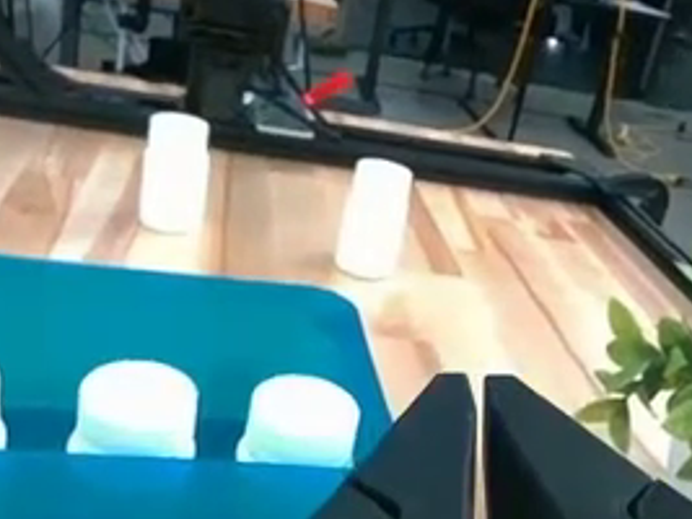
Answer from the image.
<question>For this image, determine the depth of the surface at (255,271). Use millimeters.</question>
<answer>537 mm</answer>
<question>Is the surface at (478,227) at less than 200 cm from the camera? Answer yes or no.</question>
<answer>yes</answer>
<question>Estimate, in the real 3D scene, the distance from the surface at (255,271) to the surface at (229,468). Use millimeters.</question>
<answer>292 mm</answer>
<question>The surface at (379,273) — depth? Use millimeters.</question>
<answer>555 mm</answer>
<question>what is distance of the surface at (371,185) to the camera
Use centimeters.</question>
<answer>53.7 cm</answer>
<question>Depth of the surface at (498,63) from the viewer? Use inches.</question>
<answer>156.8 in</answer>
